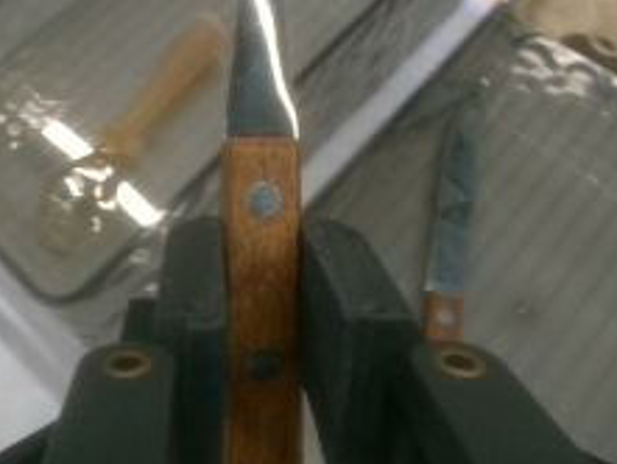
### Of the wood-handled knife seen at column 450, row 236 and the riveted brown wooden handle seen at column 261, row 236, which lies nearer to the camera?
The riveted brown wooden handle.

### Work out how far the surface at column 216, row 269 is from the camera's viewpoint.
About 78 millimetres.

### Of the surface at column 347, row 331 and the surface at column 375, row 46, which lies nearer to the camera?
The surface at column 347, row 331.

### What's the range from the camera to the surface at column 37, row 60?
About 280 millimetres.

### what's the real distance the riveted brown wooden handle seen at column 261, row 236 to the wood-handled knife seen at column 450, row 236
About 191 millimetres.

